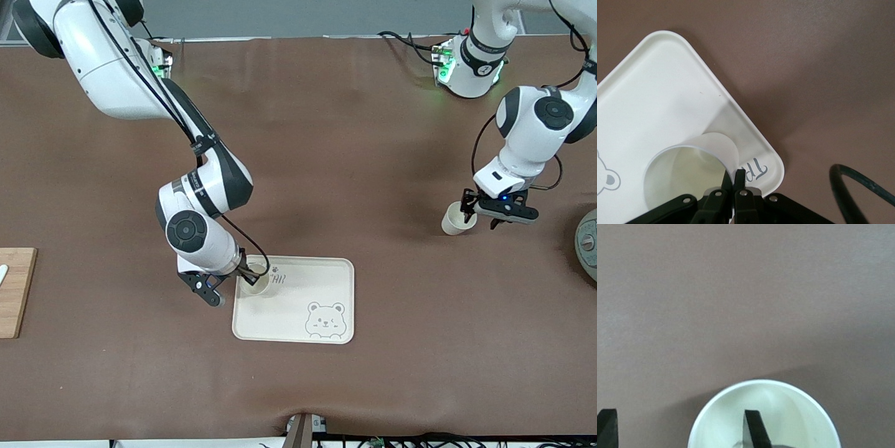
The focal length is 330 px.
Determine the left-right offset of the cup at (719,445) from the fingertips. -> 2.4 centimetres right
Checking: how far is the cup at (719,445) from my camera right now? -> 23.9 centimetres
